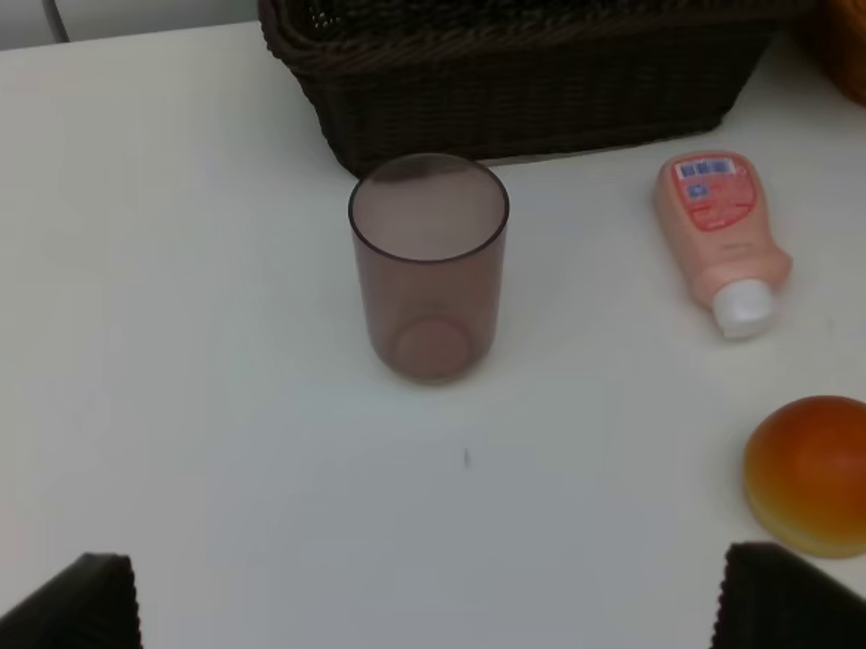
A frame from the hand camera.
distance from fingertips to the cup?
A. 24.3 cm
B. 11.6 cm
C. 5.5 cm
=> A
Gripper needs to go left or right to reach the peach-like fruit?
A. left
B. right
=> B
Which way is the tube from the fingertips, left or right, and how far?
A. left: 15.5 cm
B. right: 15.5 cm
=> B
